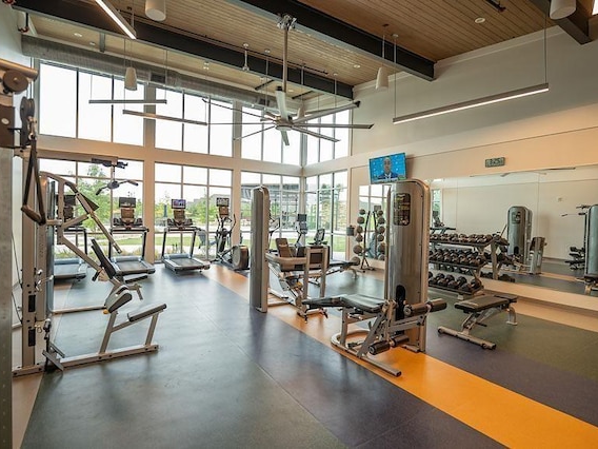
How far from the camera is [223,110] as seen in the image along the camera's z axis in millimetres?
11056

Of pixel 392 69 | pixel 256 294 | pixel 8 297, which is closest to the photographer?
pixel 8 297

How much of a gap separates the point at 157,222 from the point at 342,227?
18.9 feet

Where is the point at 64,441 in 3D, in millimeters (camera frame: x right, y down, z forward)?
(-1539, 1420, 2154)

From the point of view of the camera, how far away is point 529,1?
16.4 feet

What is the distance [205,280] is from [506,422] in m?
5.97

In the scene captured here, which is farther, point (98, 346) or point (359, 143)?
point (359, 143)

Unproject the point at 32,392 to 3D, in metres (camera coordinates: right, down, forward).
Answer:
(-2.21, 1.39, 2.71)

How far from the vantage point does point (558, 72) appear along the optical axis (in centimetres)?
597

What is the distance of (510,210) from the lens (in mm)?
6887

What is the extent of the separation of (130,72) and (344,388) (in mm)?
6728

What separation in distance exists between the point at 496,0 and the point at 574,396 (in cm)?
557

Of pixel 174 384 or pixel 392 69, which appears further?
pixel 392 69

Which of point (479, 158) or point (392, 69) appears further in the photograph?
point (392, 69)

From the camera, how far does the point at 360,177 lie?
998cm

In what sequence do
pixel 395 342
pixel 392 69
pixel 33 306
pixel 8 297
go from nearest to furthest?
pixel 8 297 < pixel 33 306 < pixel 395 342 < pixel 392 69

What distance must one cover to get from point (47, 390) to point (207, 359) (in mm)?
1346

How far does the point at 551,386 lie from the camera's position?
3121 millimetres

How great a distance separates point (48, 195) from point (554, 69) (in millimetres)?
8188

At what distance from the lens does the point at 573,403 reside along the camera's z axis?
285 cm

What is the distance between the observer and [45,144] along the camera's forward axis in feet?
27.2

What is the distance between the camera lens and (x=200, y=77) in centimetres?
934

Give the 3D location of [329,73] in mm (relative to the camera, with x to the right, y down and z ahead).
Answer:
(791, -4009, 8901)
